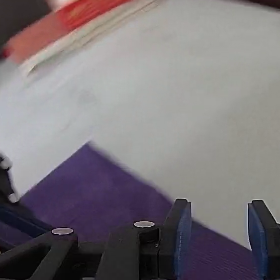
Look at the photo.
Quick one: point <182, 173> nearer the lens than point <204, 274>?
no
Tell me how far into the scene the towel seen at <112, 192> sits, measured from the camera. Give it in inches.
Roughly 13.1 inches from the viewpoint.
Tell me the distance between the camera and point <202, 143>. Give it in inches.
13.2 inches, roughly.
Not the pixel distance, the real one: how far is point <20, 142> from the towel seen at <112, 192> (inches)?
Somewhere around 7.7 inches.
Work out how far point <110, 110> is from the camera's viewpoint. Give it in inches.
Roughly 17.2 inches.
How far does point <20, 142> lie from the point of view of this shot (inches)?
Somewhere near 18.6 inches.
What's the depth of point <94, 119> in this frame (inches)?
Looks like 17.2 inches.
What's the length of the vector from point <204, 274> to point <202, 143> (inches)?
Somewhere around 5.2 inches.
